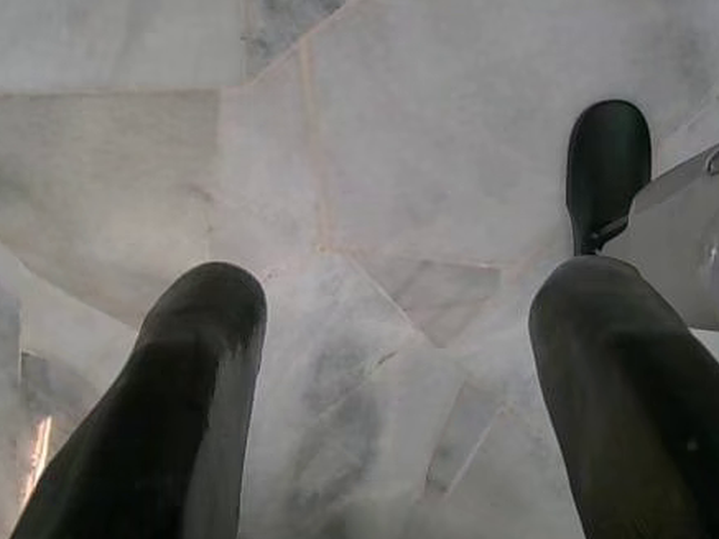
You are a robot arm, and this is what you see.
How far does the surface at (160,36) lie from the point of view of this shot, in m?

0.635 m.

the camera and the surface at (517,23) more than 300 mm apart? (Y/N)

Y.

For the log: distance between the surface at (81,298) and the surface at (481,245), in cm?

42.6 cm.

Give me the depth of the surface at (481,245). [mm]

629 mm.

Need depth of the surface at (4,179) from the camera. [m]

0.694 m.

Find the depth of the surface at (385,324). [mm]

659 mm.

